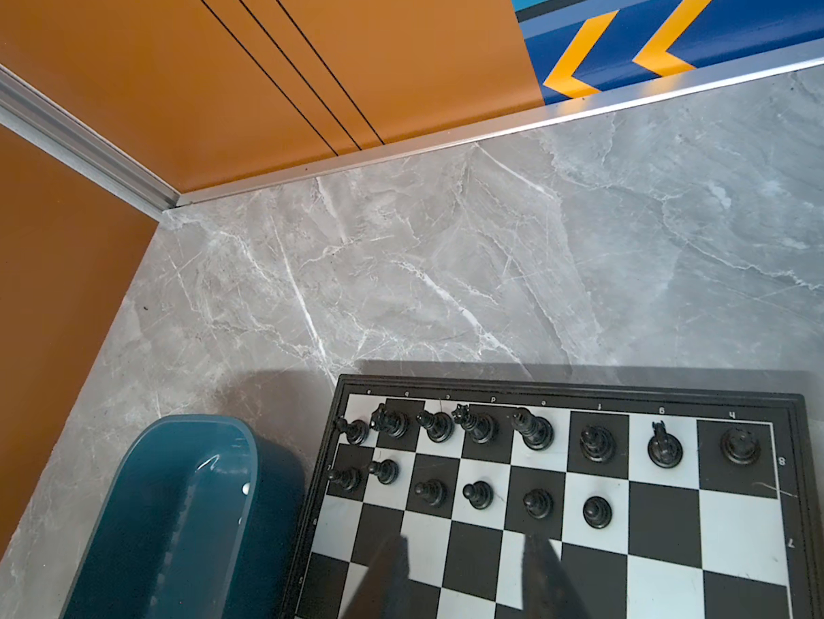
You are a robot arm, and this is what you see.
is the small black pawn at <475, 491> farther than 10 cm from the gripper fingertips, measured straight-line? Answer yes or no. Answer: Yes.
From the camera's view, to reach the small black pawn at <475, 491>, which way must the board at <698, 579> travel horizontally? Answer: Left.
